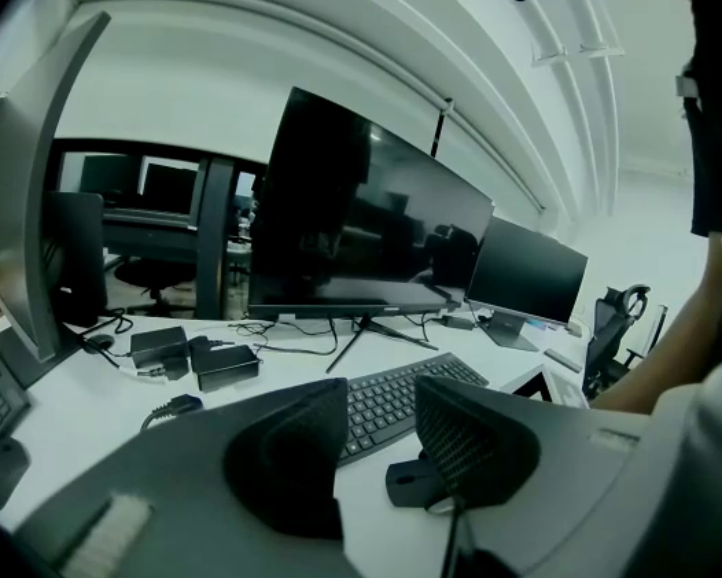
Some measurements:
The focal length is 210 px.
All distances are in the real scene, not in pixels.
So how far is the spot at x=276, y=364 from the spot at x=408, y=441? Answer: 10.5 inches.
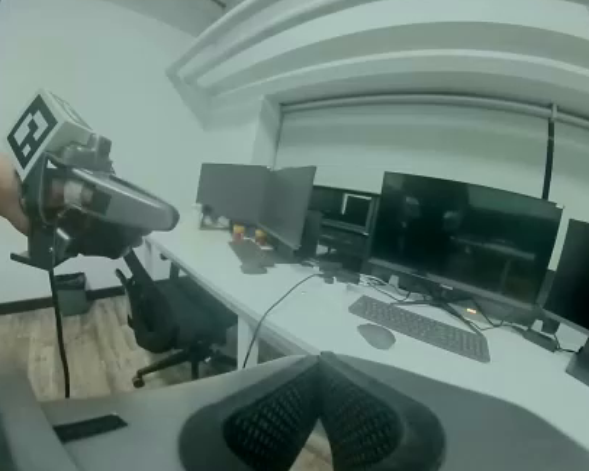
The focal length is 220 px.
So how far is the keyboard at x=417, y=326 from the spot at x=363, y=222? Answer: 34.3 inches.
